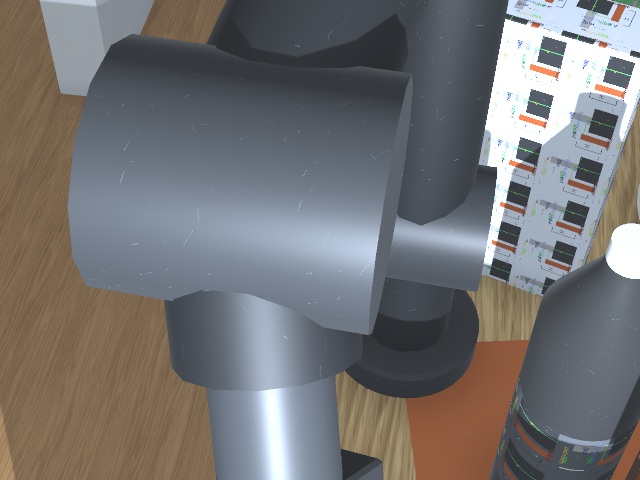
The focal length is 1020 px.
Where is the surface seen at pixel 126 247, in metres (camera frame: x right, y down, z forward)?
(-0.069, 0.003, 0.363)

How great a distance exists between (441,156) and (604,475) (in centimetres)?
26.1

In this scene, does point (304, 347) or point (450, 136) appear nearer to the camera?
point (304, 347)

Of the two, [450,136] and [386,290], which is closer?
[450,136]

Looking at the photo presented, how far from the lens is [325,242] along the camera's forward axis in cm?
34.6

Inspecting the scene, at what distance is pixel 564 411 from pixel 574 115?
252 millimetres

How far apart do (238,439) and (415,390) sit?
19.85 inches

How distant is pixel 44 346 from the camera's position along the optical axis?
1.778 meters

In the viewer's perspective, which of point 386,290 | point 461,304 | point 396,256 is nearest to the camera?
point 396,256

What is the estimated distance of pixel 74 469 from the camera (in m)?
1.624

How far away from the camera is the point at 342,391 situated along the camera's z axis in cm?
90.2

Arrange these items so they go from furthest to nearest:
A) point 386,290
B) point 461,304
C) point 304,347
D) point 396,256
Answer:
1. point 461,304
2. point 386,290
3. point 396,256
4. point 304,347

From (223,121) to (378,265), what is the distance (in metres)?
0.076

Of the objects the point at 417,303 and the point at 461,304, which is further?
the point at 461,304

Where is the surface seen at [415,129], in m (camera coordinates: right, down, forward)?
(0.066, -0.076, 0.708)

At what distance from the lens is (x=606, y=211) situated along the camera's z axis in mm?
1050

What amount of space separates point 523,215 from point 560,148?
9.1 centimetres

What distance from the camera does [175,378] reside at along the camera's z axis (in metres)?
1.739

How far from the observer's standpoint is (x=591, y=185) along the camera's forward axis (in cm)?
85.2

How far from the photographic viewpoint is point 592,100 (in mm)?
792

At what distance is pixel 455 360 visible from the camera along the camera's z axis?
88.3 centimetres

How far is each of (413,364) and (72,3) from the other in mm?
1399

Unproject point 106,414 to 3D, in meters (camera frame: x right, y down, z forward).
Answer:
(-0.353, 0.288, 1.691)
